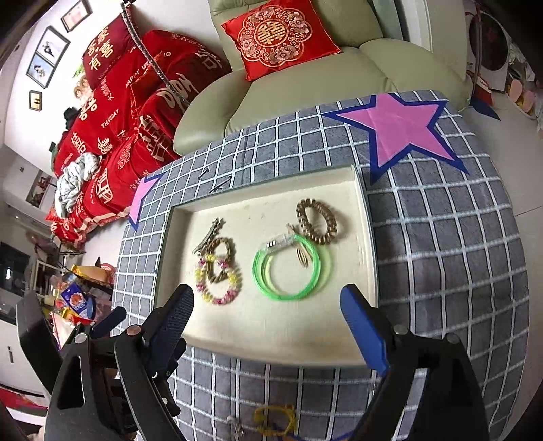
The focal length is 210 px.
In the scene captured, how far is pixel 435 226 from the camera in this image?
6.98 inches

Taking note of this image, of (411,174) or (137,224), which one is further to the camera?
(137,224)

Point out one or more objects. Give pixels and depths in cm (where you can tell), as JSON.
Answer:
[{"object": "coil hair tie", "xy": [317, 222]}, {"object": "cream tray", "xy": [271, 343], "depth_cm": 21.0}, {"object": "checked cloth", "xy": [441, 271], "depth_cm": 15.9}]

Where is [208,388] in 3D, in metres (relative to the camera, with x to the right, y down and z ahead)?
(-0.078, 0.214, 0.218)

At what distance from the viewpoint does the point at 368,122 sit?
0.858 feet

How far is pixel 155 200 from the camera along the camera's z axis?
1.403 feet

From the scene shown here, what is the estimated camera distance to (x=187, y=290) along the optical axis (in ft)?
0.350

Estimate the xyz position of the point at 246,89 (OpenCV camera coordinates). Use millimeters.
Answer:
(-77, -565, 685)

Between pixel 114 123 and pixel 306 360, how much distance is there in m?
1.908

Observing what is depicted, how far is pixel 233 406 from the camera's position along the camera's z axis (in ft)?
0.640

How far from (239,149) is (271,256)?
21.2 cm

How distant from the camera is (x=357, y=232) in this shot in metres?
0.216

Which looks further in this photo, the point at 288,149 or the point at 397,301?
the point at 288,149

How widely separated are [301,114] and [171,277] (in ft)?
1.159

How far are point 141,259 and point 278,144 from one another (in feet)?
1.137

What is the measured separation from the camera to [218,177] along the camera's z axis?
0.352m

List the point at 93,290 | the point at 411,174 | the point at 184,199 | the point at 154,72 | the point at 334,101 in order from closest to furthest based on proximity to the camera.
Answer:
the point at 411,174, the point at 184,199, the point at 334,101, the point at 93,290, the point at 154,72

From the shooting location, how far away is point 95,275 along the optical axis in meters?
0.680
